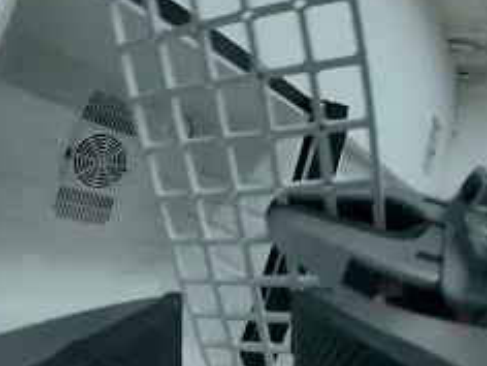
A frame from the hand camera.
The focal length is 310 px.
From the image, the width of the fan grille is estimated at 3.2 in.
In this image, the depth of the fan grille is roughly 17.5 in.
